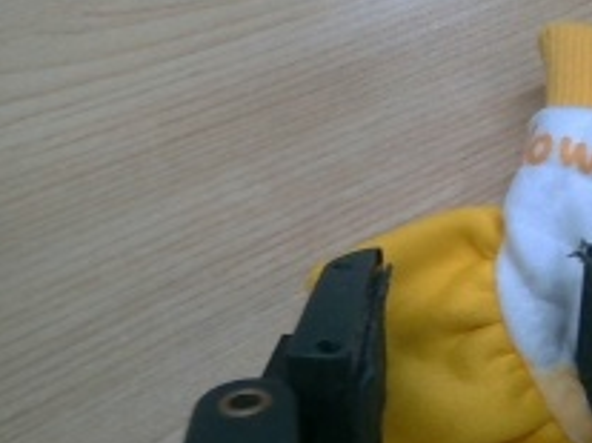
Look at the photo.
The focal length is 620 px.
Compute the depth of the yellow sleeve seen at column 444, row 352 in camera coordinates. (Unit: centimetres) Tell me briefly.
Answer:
Approximately 9.2cm.
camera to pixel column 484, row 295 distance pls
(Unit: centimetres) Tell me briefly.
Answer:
Pixel column 484, row 295 sits about 9.5cm away.
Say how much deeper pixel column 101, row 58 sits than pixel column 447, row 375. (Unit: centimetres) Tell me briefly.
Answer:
Just about 6.9cm.
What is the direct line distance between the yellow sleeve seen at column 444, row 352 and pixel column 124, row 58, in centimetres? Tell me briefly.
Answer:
10.6cm or so.
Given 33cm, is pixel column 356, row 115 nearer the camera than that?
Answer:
Yes.
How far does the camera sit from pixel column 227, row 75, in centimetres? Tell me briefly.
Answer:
Around 15.0cm.
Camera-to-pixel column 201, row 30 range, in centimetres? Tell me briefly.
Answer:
Depth: 15.9cm.
